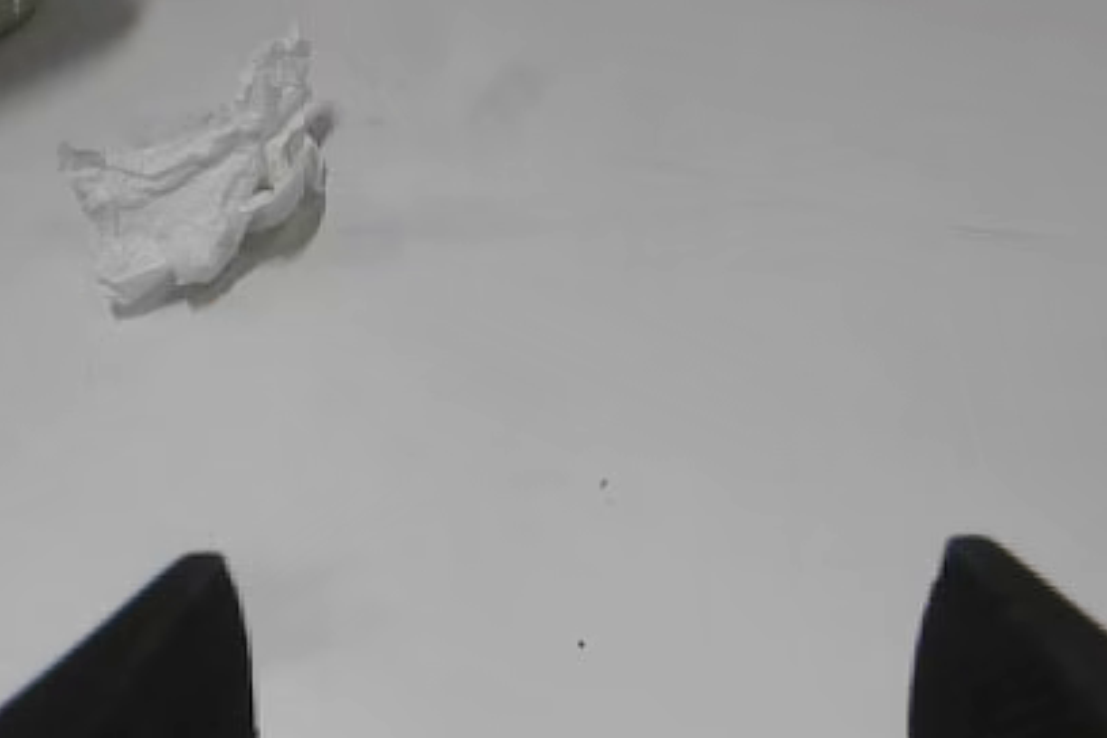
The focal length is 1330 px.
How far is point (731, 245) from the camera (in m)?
0.460
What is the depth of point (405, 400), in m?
0.406
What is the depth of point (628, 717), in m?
0.345
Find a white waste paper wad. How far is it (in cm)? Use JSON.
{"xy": [175, 204], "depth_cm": 44.1}
